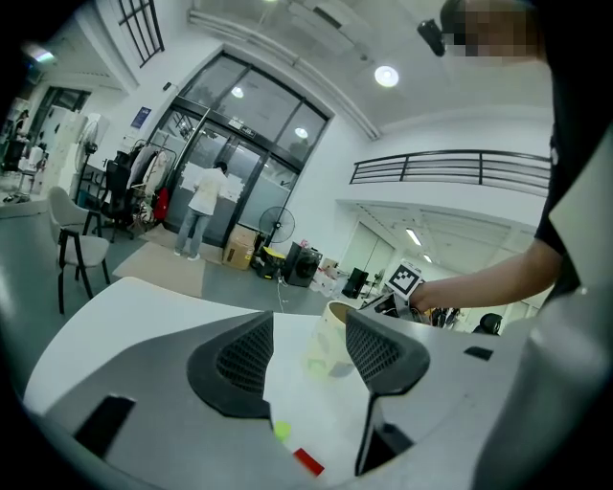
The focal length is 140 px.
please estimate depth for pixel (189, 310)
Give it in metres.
I'd estimate 0.34 m.
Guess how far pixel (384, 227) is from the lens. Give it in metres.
Estimated at 5.20 m.
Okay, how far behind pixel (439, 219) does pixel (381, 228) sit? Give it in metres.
Roughly 2.77 m.
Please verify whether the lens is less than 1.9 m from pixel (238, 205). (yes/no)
No
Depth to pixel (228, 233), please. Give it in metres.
The camera is 3.07 m from pixel (228, 233).
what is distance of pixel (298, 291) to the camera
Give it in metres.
That's 2.85 m.
